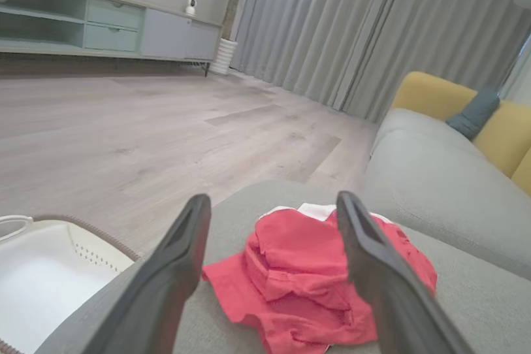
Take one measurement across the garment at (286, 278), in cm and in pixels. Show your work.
Physical size: about 14.5 cm
Endpoints: (257, 221), (324, 351)
Apparent size = sqrt((324 - 257)^2 + (351 - 221)^2) = 146 px
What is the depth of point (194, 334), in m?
0.251
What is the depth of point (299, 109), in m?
3.126
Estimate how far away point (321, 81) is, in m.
3.890
